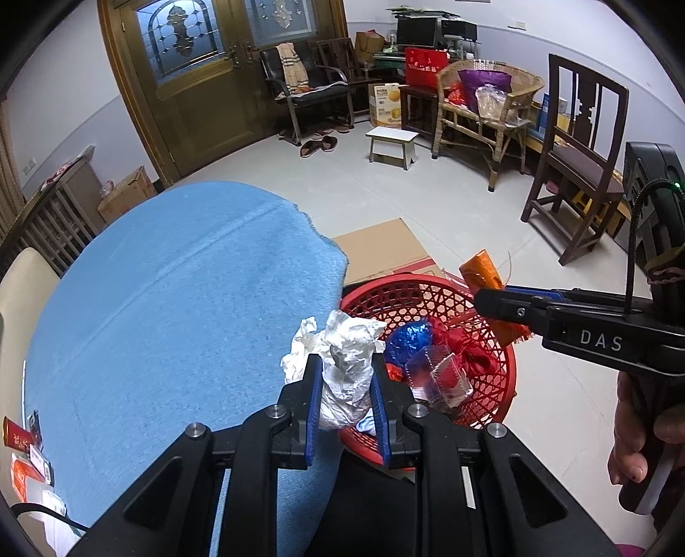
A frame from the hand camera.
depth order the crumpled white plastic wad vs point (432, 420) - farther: the crumpled white plastic wad
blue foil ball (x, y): (409, 338)
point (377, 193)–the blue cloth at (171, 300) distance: 51.6 inches
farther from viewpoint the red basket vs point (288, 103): point (288, 103)
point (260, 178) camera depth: 67.2 inches
